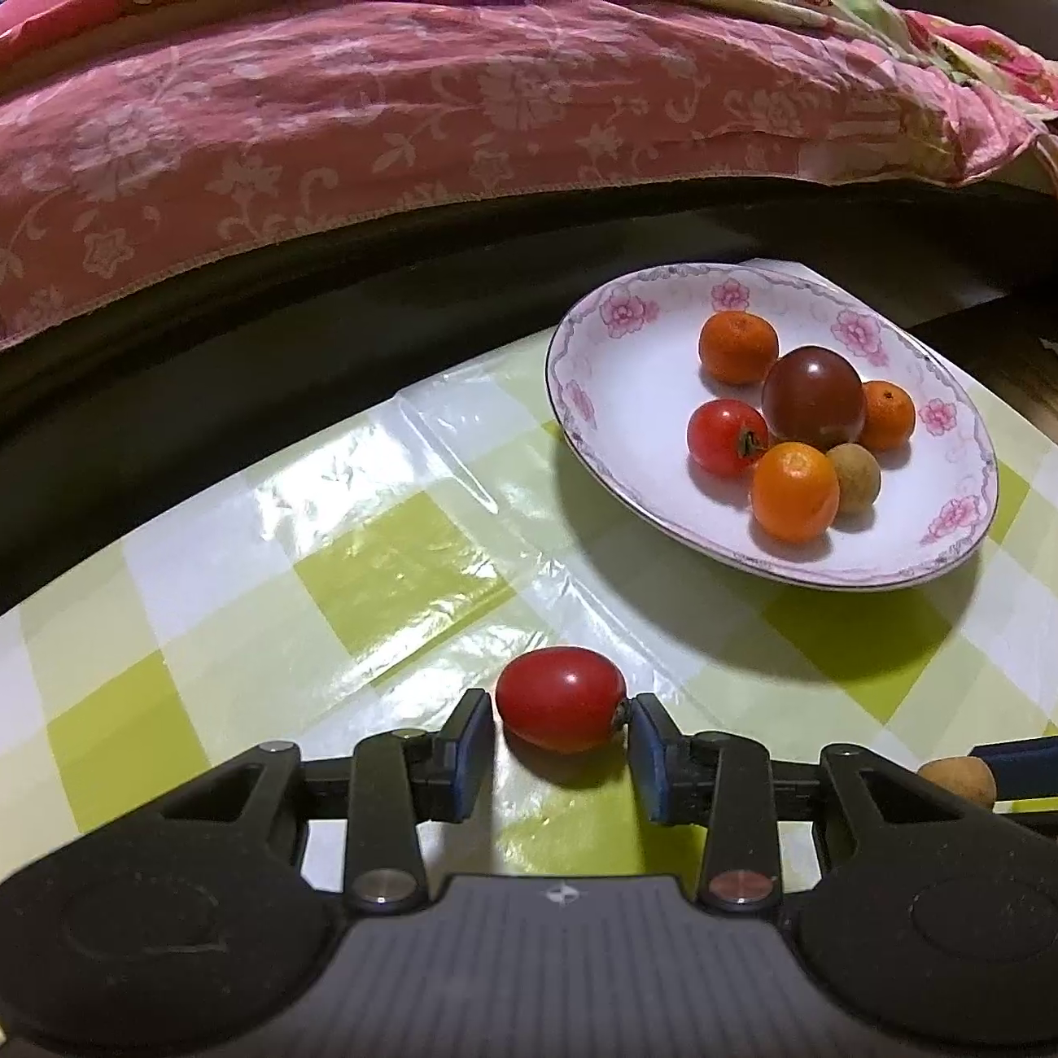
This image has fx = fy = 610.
(1) Let me know the depth of the red tomato @ (558,696). Use inches. A rough figure will do. Digits only.
Solution: 6
(2) From where this photo was taken, how far away is the white floral plate in inches? A rough figure will do. Digits only.
Solution: 9
(3) Distance of the partly hidden mandarin @ (793,483) relative to the dark red fruit @ (811,398) in inches? A rough figure will do. Digits only.
Solution: 2
